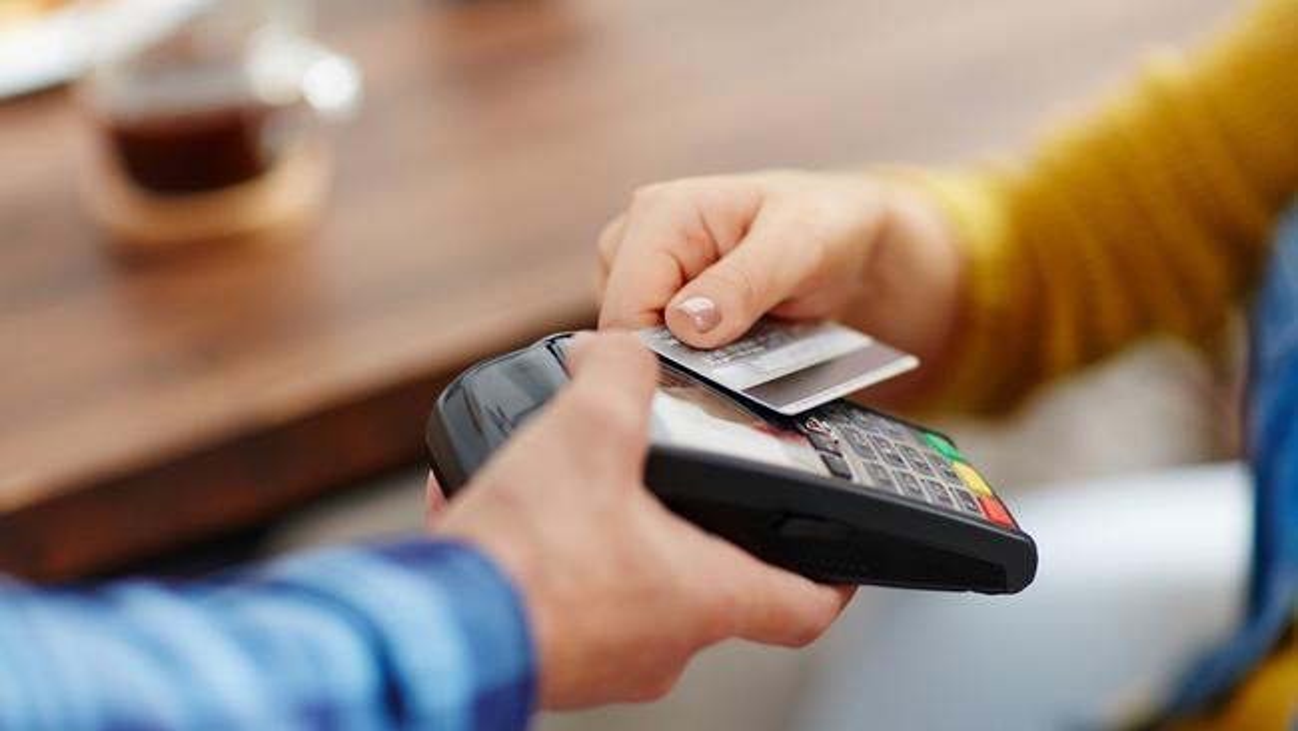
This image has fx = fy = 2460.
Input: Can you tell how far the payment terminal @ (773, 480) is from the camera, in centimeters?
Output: ~58.2 cm.
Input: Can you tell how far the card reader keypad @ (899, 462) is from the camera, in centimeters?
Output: ~62.7 cm.
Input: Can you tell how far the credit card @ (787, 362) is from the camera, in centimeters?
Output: ~65.4 cm.
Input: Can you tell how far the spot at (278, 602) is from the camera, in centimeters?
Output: ~52.9 cm.
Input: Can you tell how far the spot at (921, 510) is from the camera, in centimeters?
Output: ~60.4 cm.
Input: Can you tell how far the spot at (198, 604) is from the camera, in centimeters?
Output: ~52.8 cm.
